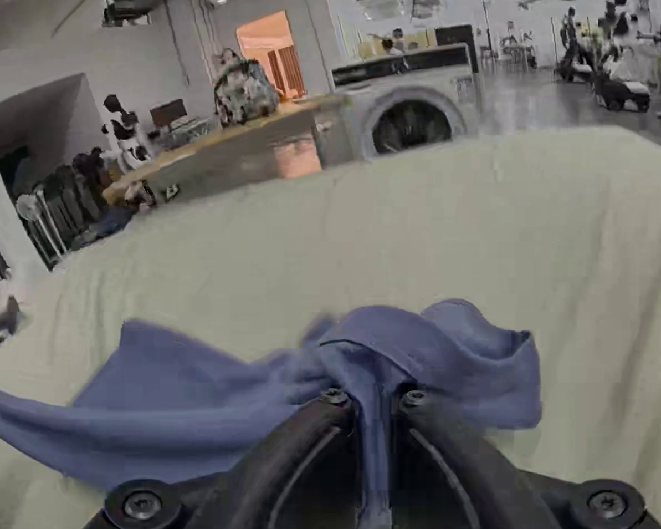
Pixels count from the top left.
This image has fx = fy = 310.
Q1. Which lies at a shorter distance from the camera: the point at (140, 102) or the point at (421, 203)?
A1. It looks like the point at (421, 203) is nearer.

Q2. What is the distance between the point at (224, 41) and the point at (421, 203), measured point to point (metres)?
A2. Somewhere around 6.90 m.

Q3. how far apart the point at (140, 102) and the point at (224, 28)
Answer in metres.
A3. I get 2.35 m.

Q4. Which of the two, the point at (224, 41) or the point at (285, 356), is further from the camera?
A4. That would be the point at (224, 41).

Q5. What distance separates the point at (590, 105) from the camera (metres)?
A5. About 2.74 m.

Q6. Assess if the point at (189, 286) is at a larger distance from the camera than the point at (224, 28).
A6. no

Q7. What is the true 3D distance from the point at (285, 356) to the point at (590, 105) (metres)?
A7. Roughly 4.66 m.

